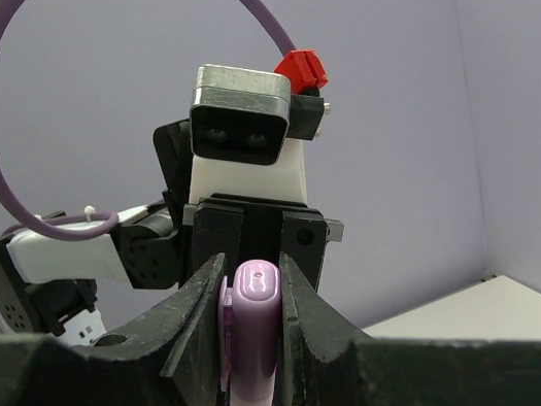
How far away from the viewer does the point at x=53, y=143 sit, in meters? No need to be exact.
About 0.65 m.

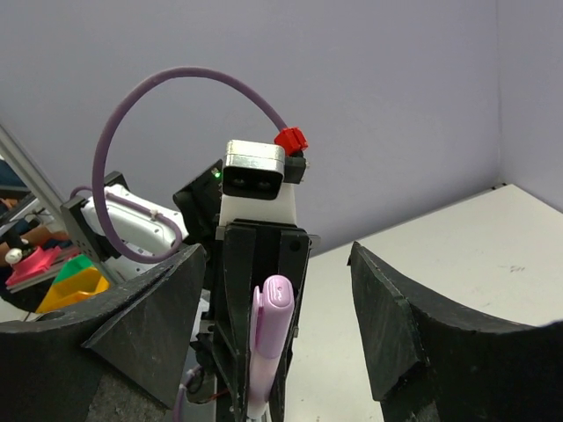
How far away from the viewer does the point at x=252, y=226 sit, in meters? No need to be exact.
About 0.25 m.

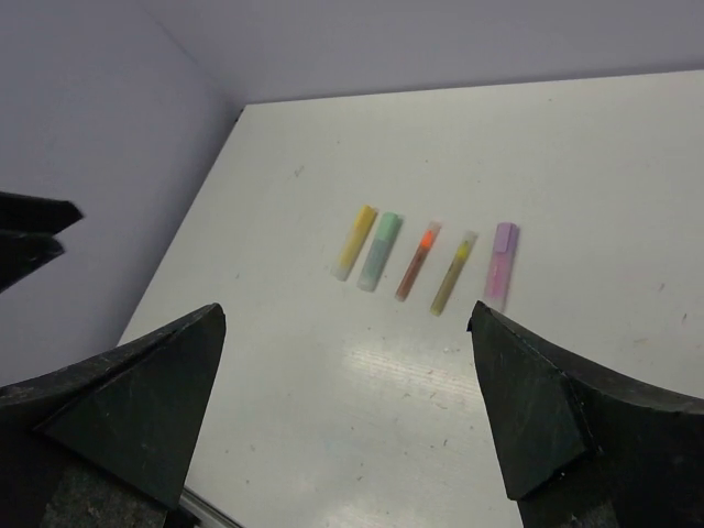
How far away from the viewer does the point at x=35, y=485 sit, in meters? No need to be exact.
About 0.07 m.

